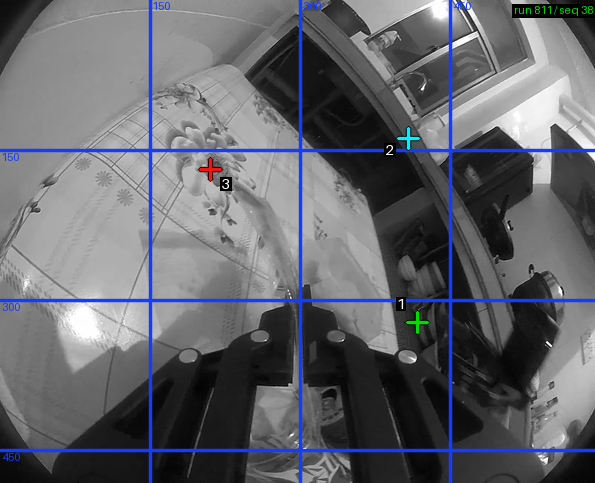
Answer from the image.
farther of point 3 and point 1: Point 1
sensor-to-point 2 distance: 37.1 inches
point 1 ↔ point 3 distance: 39.7 inches
